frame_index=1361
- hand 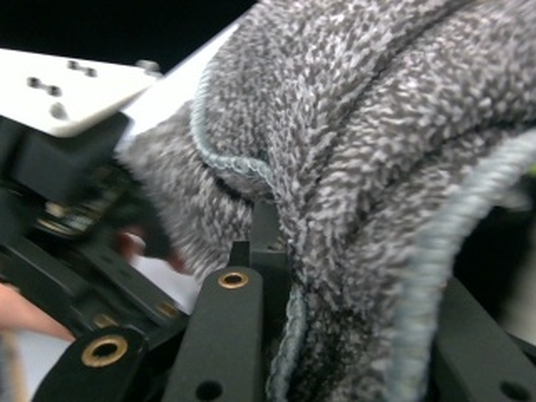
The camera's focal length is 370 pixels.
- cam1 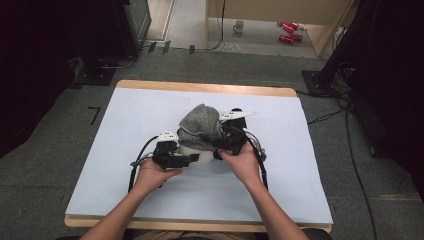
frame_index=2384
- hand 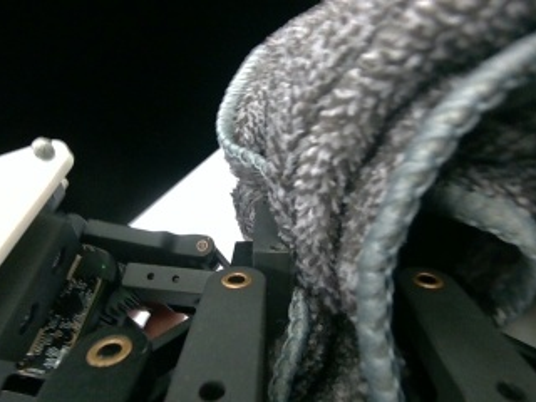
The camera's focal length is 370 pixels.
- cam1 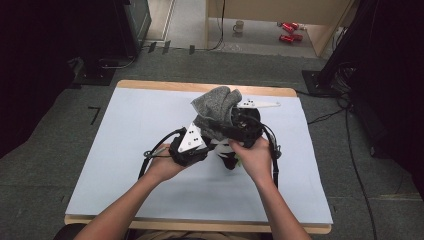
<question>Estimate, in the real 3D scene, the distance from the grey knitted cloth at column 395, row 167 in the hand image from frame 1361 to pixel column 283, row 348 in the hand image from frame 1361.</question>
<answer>4.4 centimeters</answer>
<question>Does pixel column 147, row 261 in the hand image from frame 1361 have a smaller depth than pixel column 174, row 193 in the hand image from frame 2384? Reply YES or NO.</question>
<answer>YES</answer>
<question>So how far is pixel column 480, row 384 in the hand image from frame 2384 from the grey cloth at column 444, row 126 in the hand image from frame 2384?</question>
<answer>3.8 centimeters</answer>
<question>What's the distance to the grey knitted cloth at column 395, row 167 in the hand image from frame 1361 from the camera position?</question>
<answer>6.5 centimeters</answer>
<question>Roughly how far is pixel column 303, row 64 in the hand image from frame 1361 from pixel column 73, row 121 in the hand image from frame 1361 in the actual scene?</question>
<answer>10.3 centimeters</answer>
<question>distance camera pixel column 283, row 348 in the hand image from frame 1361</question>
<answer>7.7 centimeters</answer>
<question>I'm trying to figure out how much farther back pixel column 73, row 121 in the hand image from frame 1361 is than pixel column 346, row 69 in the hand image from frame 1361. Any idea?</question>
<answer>7.0 centimeters</answer>
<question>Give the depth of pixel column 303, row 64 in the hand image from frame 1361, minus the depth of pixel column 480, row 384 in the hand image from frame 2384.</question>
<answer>2.5 centimeters</answer>
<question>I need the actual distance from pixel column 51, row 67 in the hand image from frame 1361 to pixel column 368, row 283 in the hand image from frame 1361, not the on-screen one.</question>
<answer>15.0 centimeters</answer>
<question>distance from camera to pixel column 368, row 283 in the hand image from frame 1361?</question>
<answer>6.5 centimeters</answer>
